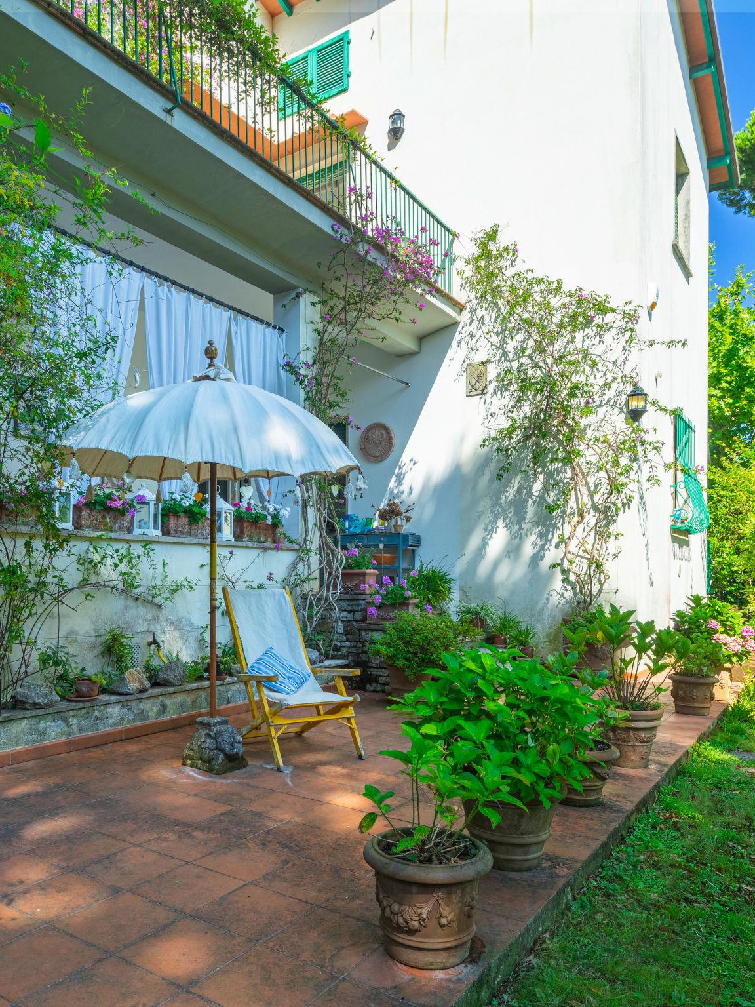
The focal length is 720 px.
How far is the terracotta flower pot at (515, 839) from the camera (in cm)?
268.4
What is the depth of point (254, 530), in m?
6.465
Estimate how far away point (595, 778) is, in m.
3.486
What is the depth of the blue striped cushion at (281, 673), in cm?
434.4
